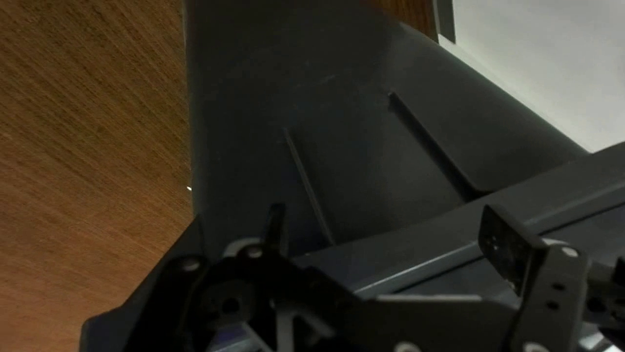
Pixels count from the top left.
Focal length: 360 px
So which is further, the surface at (199, 274) or the surface at (54, 203)? Reply in plain English.
The surface at (54, 203), by depth.
Please tell me the depth of the surface at (102, 202) as seen from the camera. Reply in plain English.
Around 1.222 m.
Report the depth value at the surface at (35, 191). Reply in plain English.
I'd say 1.124 m.
Compare the surface at (35, 40) with the surface at (31, 226): which one is closer to the camera? Reply in plain English.
The surface at (35, 40) is nearer the lens.
Where along the depth axis is the surface at (209, 325), counting from the camera? Reply in plain English.
Estimated at 0.113 m.
Estimate the true distance between the surface at (35, 191) and the surface at (54, 203). Reply in plain English.
Somewhere around 0.067 m.
